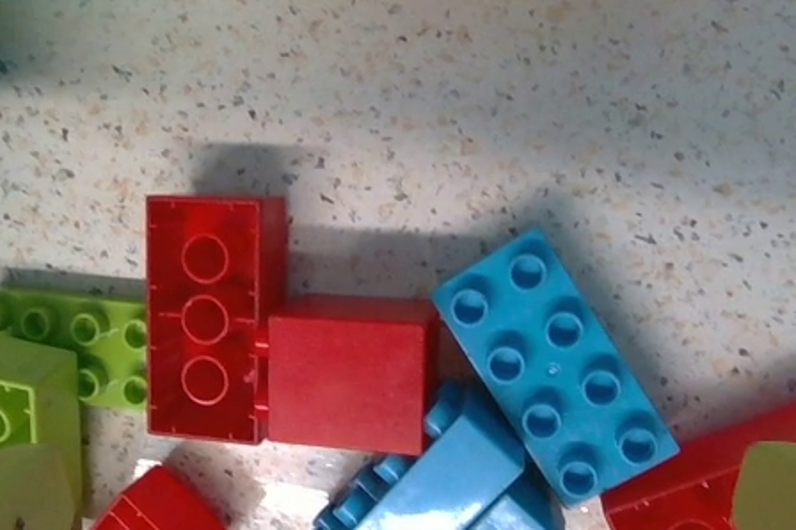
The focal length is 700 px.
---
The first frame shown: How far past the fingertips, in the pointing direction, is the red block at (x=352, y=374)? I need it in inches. approximately 2.5 inches
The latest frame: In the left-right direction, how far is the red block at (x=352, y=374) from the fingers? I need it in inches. left 0.4 inches
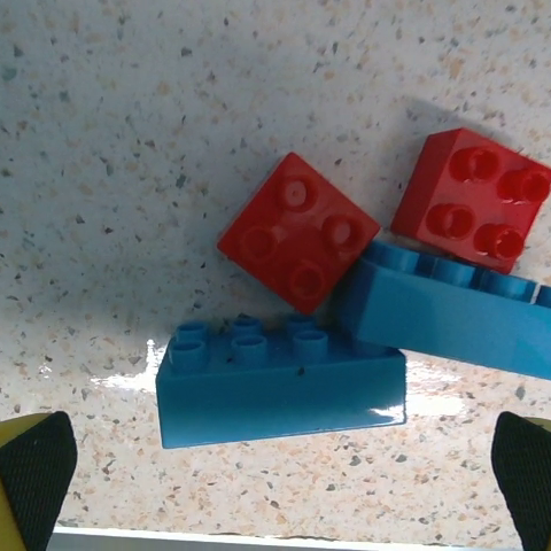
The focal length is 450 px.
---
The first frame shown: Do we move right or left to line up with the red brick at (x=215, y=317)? left
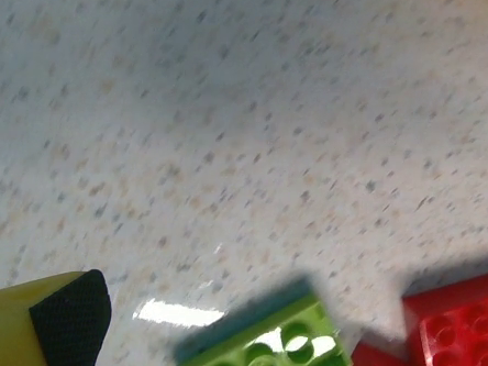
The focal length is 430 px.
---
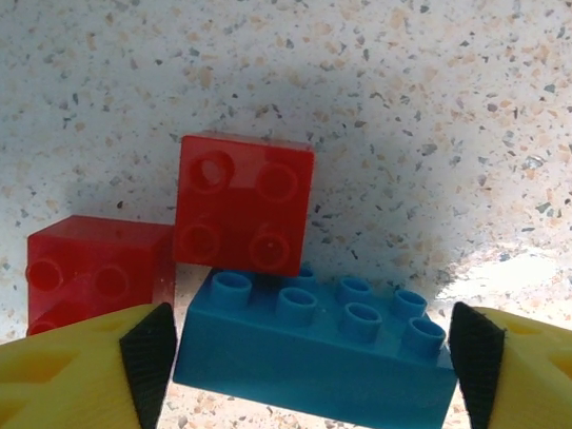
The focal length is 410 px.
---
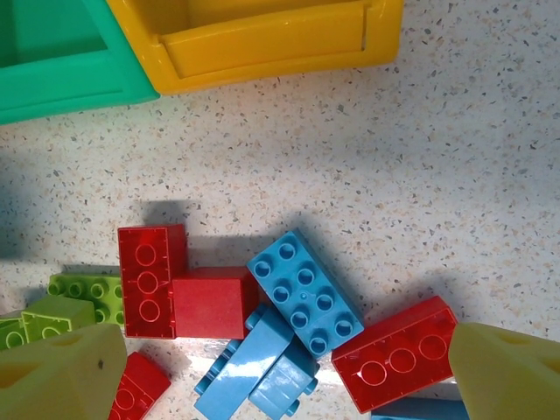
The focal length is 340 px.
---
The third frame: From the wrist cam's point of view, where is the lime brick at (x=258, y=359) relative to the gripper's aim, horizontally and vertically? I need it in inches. left 0.8 inches, down 2.9 inches
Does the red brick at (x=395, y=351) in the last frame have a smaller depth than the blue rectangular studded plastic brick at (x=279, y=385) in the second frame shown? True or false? false
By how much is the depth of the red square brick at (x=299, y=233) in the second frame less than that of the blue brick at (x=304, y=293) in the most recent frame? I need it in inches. 2.5 inches
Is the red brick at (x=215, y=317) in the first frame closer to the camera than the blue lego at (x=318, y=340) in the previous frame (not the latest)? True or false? false
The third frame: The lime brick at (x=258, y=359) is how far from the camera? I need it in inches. approximately 6.3 inches
